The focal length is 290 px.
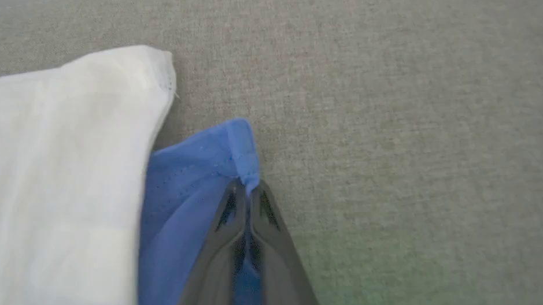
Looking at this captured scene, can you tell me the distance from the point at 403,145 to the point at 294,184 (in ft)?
0.159

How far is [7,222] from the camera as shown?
0.097 m

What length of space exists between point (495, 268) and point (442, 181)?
3.5 centimetres

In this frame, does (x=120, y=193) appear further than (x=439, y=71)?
No

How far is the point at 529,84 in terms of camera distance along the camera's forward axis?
13.4cm

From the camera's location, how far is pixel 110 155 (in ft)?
0.347

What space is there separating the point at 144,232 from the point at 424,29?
0.155 meters

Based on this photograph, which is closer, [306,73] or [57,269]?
[57,269]

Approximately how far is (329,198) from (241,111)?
0.165 feet

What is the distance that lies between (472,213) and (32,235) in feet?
0.534

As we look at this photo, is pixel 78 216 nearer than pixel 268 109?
Yes

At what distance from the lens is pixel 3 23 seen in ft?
0.470

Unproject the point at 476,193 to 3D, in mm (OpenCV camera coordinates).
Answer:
(79, 16, 115)

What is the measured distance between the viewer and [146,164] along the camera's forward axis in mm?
103

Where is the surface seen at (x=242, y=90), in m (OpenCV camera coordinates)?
(-0.013, -0.027, 0.125)

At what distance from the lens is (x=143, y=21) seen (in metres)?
0.142

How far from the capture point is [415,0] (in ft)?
0.492

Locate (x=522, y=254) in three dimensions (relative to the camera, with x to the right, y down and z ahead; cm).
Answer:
(9.2, 3.7, 10.9)

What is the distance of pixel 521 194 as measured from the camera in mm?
116

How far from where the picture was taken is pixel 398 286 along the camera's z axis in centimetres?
10.3

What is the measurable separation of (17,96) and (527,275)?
22.1 cm
